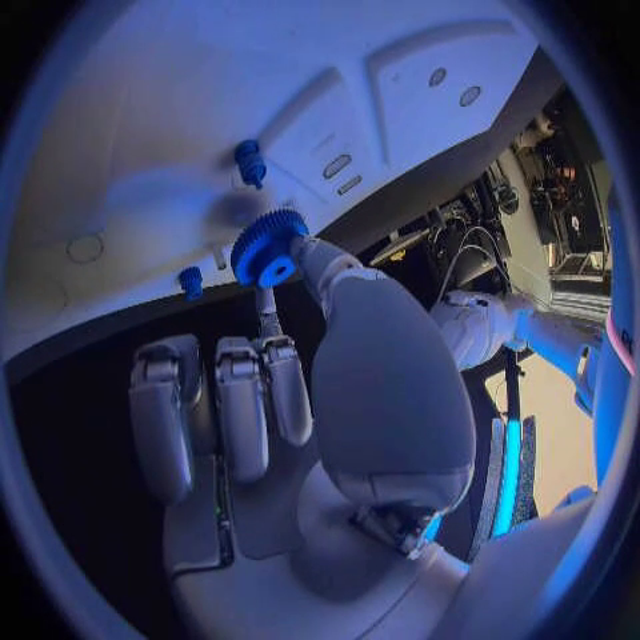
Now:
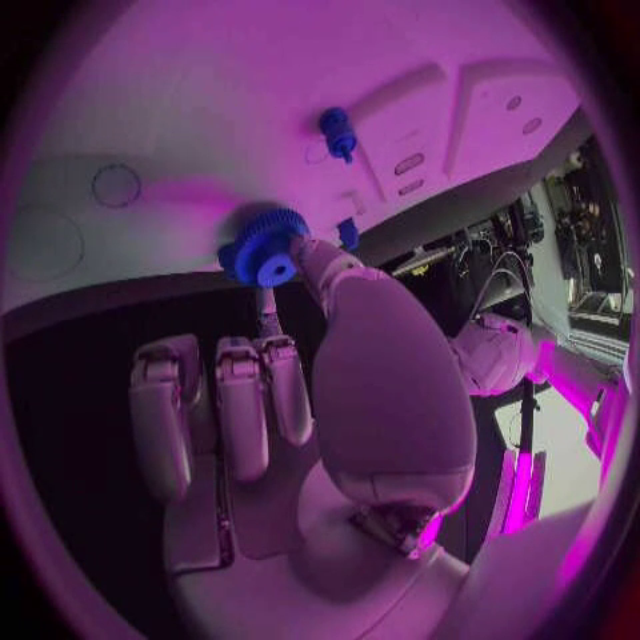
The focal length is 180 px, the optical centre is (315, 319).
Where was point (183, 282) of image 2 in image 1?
[155, 306]
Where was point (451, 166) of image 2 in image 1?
[388, 156]
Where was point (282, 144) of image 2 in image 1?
[207, 184]
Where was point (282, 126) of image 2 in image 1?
[202, 170]
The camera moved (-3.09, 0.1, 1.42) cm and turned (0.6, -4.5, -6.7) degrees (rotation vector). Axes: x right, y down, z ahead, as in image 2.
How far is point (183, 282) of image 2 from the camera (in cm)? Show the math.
Same point in image 1: (155, 306)
Lens distortion: too large to triangulate
Depth by eye ~ 16.4 cm
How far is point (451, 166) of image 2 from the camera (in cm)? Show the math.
Same point in image 1: (388, 156)
Lens distortion: too large to triangulate
Depth by eye ~ 10.6 cm
